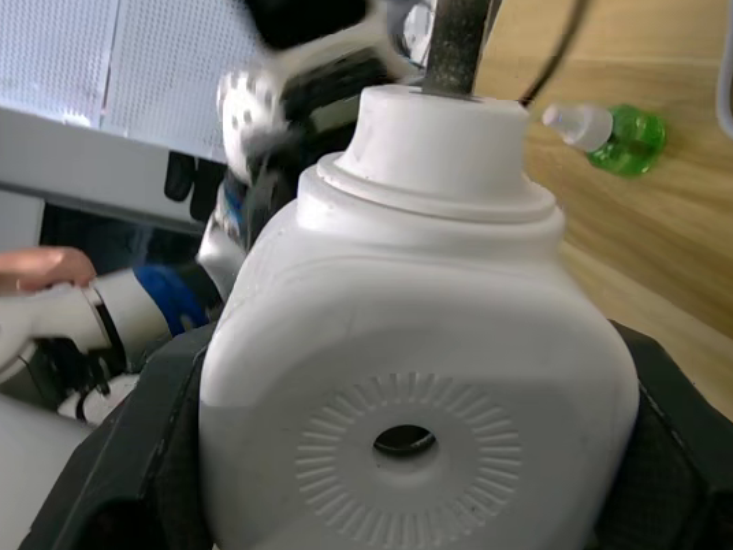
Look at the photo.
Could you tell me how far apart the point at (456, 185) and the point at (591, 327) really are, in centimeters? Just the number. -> 2.4
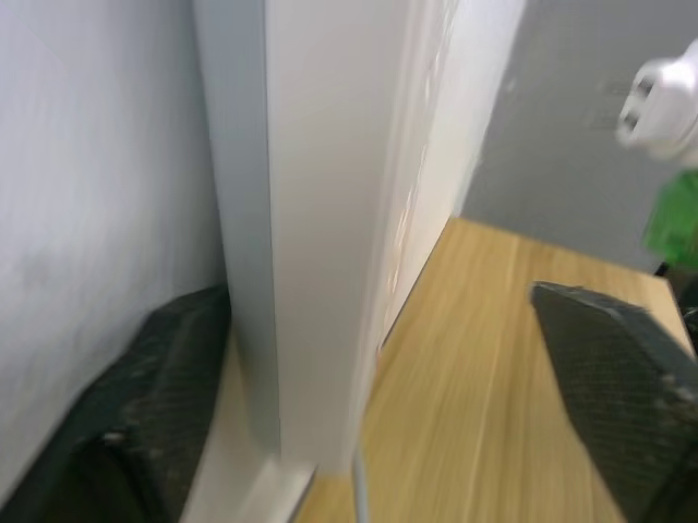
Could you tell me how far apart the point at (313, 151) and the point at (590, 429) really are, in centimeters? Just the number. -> 6.9
